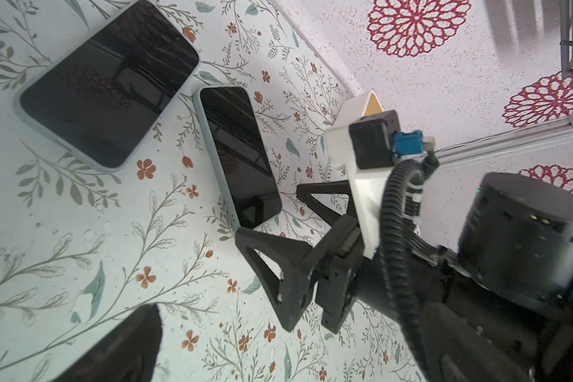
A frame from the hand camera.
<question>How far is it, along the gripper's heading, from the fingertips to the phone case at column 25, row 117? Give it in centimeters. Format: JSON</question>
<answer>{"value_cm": 11.2}</answer>
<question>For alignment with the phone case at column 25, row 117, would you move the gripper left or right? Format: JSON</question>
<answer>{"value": "left"}</answer>
